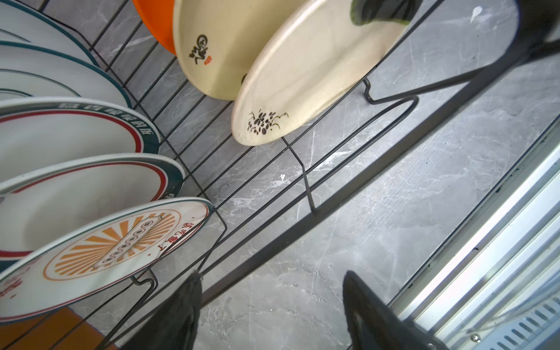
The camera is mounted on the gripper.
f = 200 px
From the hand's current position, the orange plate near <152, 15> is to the left.
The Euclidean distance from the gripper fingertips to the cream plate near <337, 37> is 13.7 cm.
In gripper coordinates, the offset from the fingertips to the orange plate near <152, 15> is 7.9 cm to the left, 11.7 cm up and 10.3 cm forward.
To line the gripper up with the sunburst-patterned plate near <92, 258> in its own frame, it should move 16.0 cm to the left and 5.6 cm down.
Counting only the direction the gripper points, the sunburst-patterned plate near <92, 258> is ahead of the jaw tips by 6.5 cm.
